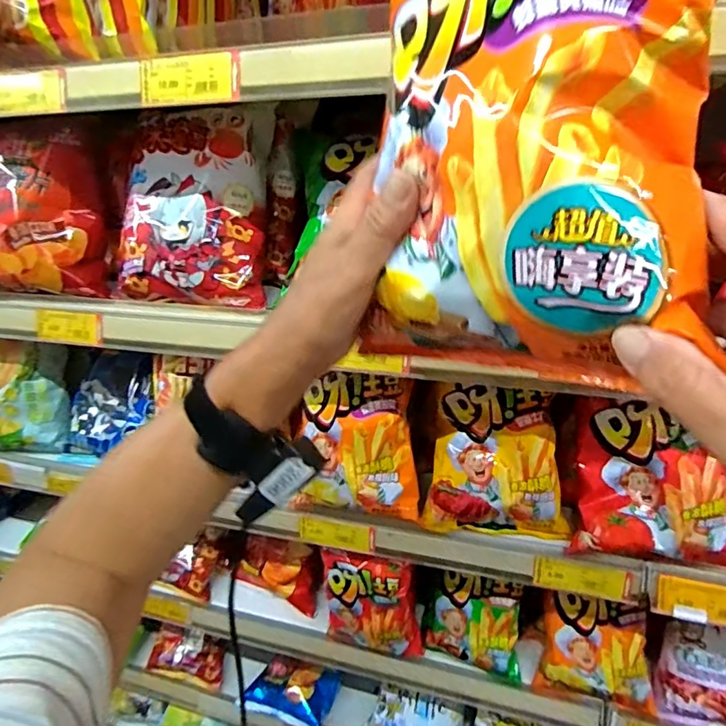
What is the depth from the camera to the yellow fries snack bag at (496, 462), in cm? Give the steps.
Opposite edges: (498, 387), (498, 534)
Actual size across the view ≈ 16.7 cm
Size in pixels = 534 − 387 = 147 px
Focal length ≈ 510 px
Depth = focal length × actual size / size in pixels = 510 × 16.7 / 147 = 57.9 cm
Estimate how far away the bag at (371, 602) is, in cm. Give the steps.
Opposite edges: (373, 556), (373, 650)
Actual size across the view ≈ 12.6 cm
Size in pixels = 650 − 556 = 94 px
Depth = focal length × actual size / size in pixels = 510 × 12.6 / 94 = 68.4 cm
